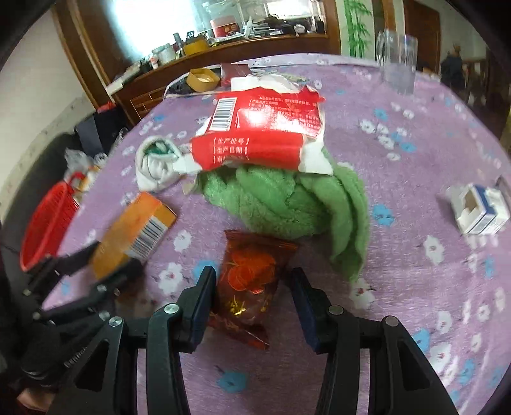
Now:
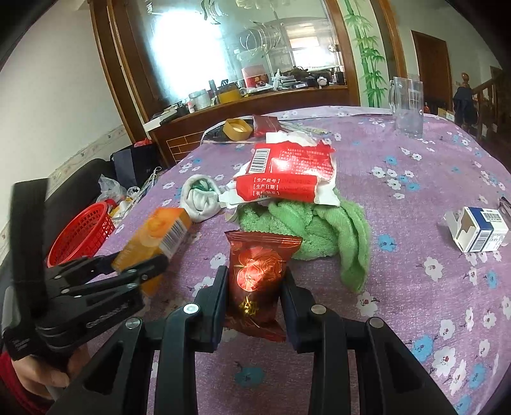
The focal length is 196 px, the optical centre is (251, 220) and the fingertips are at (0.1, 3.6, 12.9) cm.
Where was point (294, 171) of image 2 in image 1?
[269, 125]
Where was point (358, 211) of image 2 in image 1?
[357, 183]
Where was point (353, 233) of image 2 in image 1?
[351, 212]
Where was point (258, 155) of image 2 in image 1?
[222, 106]
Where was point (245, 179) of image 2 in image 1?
[203, 140]
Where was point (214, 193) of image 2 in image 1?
[173, 156]
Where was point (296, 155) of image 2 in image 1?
[271, 105]
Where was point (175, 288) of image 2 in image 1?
[142, 278]
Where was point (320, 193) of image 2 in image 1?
[307, 157]
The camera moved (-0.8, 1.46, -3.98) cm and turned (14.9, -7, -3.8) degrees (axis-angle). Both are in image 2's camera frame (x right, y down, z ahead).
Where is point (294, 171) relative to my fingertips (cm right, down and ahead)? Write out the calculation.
Same point in image 1: (269, 125)
Lens distortion: too large to triangulate
Depth by eye ≈ 17.2 cm
Right of the camera ≈ 3.9 cm
Down from the camera ≈ -4.5 cm
From the fingertips = (right, down, depth) - fingertips = (3.9, -4.5, 17.2) - (0.1, 3.6, 12.9) = (3.8, -8.1, 4.3) cm
Between the fingers? no
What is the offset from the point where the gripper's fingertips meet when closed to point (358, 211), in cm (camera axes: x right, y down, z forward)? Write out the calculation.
Same point in image 1: (357, 183)
Lens distortion: large, but it mostly cancels out here
With the camera's turn undone = (357, 183) rotated by (-14.9, 7, 3.8) degrees = (390, 242)
Disparity in x = 390 - 358 = 32 px
Pixels from centre = 390 - 251 = 139 px
Depth = (focal length × move right - pixels from centre × move ahead) / disparity = (196 × (-0.8) - 139 × (-3.98)) / 32 = (-156.8 - (-553.22)) / 32 = 396.42 / 32 = 12.4 cm
Right of the camera ≈ 7.5 cm
Down from the camera ≈ -0.7 cm
From the fingertips = (right, down, depth) - fingertips = (7.5, -0.7, 12.4) - (0.1, 3.6, 12.9) = (7.4, -4.3, -0.5) cm
Between the fingers? no
